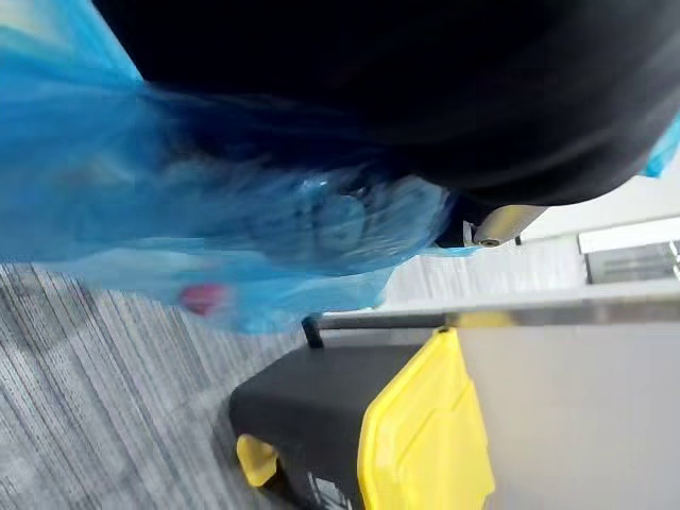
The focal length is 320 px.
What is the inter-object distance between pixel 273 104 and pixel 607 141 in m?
0.061

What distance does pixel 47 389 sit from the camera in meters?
0.463

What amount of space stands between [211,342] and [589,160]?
685mm

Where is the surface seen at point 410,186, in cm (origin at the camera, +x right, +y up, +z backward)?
(1.6, 2.0, -8.1)

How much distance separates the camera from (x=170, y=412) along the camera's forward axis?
1.903 feet

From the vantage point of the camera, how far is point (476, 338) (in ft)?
1.965

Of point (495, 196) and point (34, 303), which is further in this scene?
point (34, 303)

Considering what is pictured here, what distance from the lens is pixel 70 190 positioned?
0.238 ft

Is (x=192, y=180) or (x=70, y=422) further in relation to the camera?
(x=70, y=422)

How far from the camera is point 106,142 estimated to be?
6.6 cm

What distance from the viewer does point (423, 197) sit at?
8.4 centimetres

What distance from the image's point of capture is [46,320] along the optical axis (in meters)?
0.468

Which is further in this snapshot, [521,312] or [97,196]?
[521,312]

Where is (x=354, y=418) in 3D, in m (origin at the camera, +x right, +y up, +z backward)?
(0.011, -0.207, -0.436)

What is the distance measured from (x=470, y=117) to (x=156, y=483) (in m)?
0.733

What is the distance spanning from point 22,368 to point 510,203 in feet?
2.084

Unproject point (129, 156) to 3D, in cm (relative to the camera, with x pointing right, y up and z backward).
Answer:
(-4.6, 2.3, -6.8)

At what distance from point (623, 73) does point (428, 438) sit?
1.546 ft

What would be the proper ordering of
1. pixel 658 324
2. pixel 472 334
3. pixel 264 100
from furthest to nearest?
pixel 472 334
pixel 658 324
pixel 264 100

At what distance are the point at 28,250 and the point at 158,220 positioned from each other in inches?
1.55

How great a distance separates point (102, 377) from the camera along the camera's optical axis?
0.512 meters

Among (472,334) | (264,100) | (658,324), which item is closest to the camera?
(264,100)

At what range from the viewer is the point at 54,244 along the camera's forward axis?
8.3 centimetres
